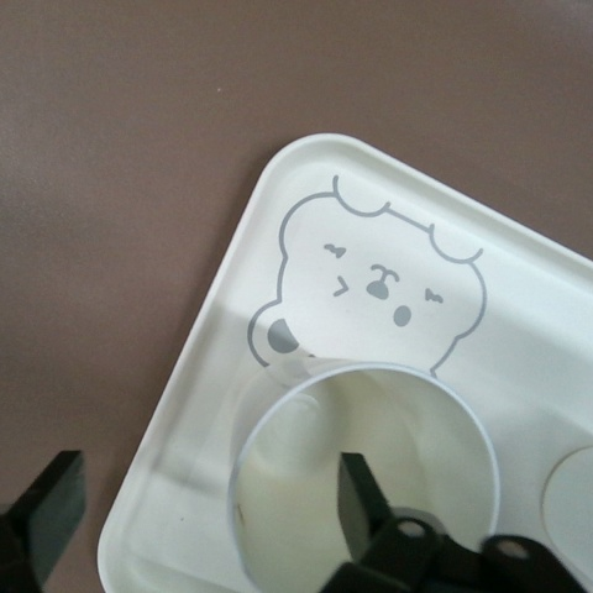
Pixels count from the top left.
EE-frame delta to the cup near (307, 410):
right: 3.9 cm, then up: 1.2 cm, then forward: 4.2 cm
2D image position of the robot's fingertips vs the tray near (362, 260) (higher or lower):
lower
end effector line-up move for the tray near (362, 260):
right: 6.3 cm, then up: 7.6 cm
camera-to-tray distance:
21.0 cm
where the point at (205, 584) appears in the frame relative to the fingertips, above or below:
below
